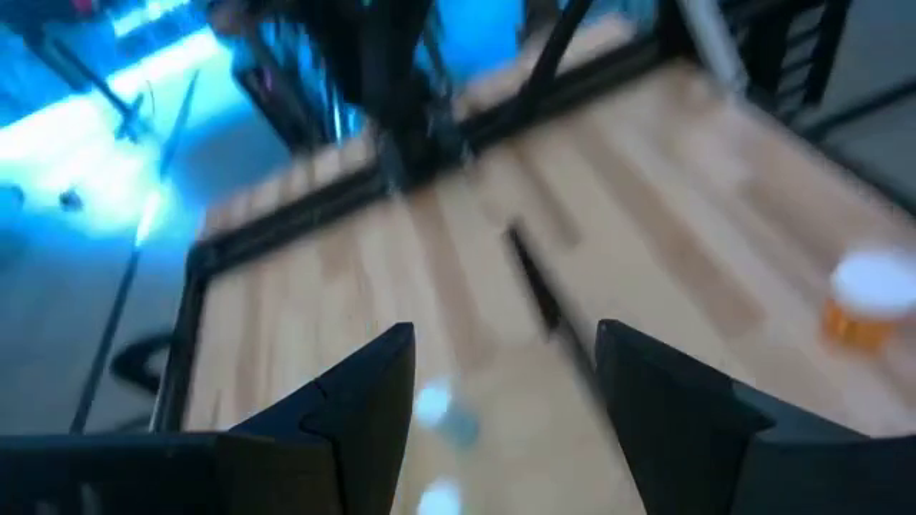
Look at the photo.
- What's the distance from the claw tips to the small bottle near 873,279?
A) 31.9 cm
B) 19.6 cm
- A
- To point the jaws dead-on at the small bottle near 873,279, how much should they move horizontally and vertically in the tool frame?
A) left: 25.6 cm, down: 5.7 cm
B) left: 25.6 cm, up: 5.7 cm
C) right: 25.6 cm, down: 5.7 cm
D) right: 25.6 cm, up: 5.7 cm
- C
